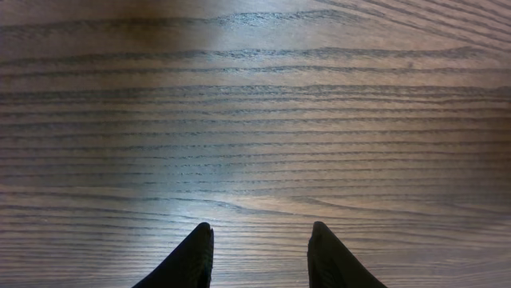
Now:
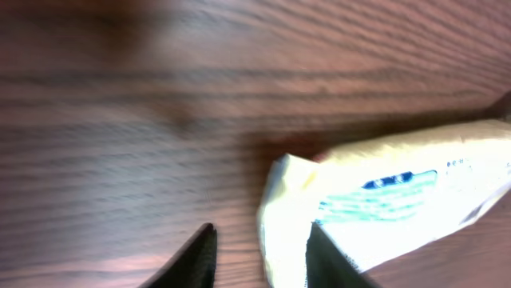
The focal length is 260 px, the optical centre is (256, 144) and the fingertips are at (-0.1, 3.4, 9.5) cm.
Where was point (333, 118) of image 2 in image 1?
[417, 89]
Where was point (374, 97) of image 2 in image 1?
[453, 72]
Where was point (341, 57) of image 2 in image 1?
[425, 39]
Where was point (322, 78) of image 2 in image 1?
[411, 55]
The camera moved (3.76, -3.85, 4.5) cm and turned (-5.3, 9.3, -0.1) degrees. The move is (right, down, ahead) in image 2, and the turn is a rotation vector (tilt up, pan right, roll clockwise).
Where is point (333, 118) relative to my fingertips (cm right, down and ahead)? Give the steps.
Same point in image 1: (417, 89)
Lens distortion: small
Without the rotation = (417, 89) rotated by (5.3, -9.3, 0.1) degrees = (366, 69)
Disparity in y = 69 - 118 = -49 px
Pixels from centre = 69 - 144 = -75 px
Depth = (focal length * move down - pixels from centre * move ahead) / disparity = (260 * (-3.85) - (-75) * 4.5) / (-49) = (-1001 - (-337.5)) / (-49) = -663.5 / (-49) = 13.5 cm
Right of the camera = (x - centre x) * depth / focal length = (333 - 256) * 13.5 / 260 = 4.0 cm
Down from the camera = (y - centre y) * depth / focal length = (118 - 144) * 13.5 / 260 = -1.4 cm
From the fingertips = (right, down, depth) - fingertips = (4.0, -1.4, 13.5) - (-0.1, 3.4, 9.5) = (4.1, -4.8, 4.0) cm
Between the fingers? no
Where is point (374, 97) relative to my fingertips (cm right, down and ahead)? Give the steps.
Same point in image 1: (453, 72)
Lens distortion: small
Without the rotation = (453, 72) rotated by (5.3, -9.3, 0.1) degrees = (398, 54)
Disparity in y = 54 - 97 = -43 px
Pixels from centre = 54 - 144 = -90 px
Depth = (focal length * move down - pixels from centre * move ahead) / disparity = (260 * (-3.85) - (-90) * 4.5) / (-43) = (-1001 - (-405)) / (-43) = -596 / (-43) = 13.9 cm
Right of the camera = (x - centre x) * depth / focal length = (374 - 256) * 13.9 / 260 = 6.3 cm
Down from the camera = (y - centre y) * depth / focal length = (97 - 144) * 13.9 / 260 = -2.5 cm
From the fingertips = (right, down, depth) - fingertips = (6.3, -2.5, 13.9) - (-0.1, 3.4, 9.5) = (6.4, -5.9, 4.4) cm
Between the fingers? no
